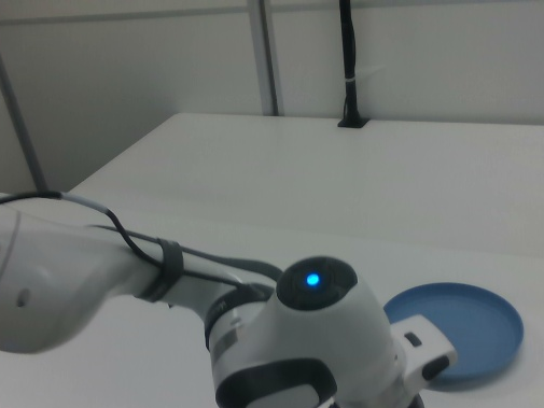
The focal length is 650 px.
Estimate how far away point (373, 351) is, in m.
0.584
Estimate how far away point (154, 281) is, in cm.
63.1
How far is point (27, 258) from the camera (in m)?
0.478
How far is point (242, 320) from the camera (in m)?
0.619
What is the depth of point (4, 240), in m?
0.477
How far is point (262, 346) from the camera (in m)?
0.578
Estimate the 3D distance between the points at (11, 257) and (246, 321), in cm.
22.9
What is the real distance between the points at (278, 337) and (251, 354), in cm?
3.1
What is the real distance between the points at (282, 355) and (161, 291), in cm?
14.6
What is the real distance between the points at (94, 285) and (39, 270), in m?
0.049
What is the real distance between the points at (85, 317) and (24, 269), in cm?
6.7
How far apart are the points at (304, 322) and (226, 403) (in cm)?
11.1
